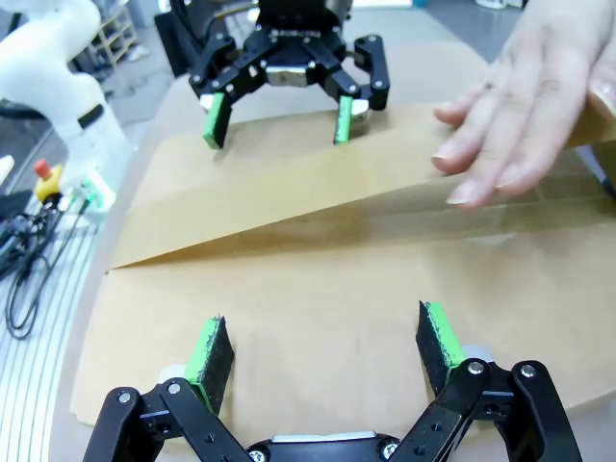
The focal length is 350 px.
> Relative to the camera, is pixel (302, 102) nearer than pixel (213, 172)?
no
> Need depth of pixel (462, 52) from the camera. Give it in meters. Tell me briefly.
The camera is 0.569m from pixel (462, 52).
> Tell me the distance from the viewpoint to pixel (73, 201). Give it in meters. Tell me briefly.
Roughly 0.564m.
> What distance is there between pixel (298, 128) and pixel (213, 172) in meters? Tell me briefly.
roughly 0.072m
